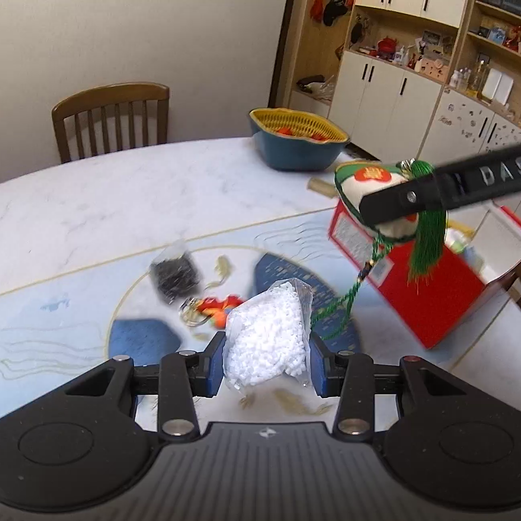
> Tell me the distance between the camera and the item at 109,98.
Approx. 86.3 cm
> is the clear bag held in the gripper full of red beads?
No, the stuff in the bag is white.
> Looking at the picture, what's the actual width of the small bag at 176,273?
Approx. 4.9 cm
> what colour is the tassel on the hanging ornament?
The tassel is green.
> The small bag at 176,273 and the table at 110,209: which is further from the camera?
The table
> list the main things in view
gripper, clear bags, table, chair, basket, box, tasselled ornament, cabinets
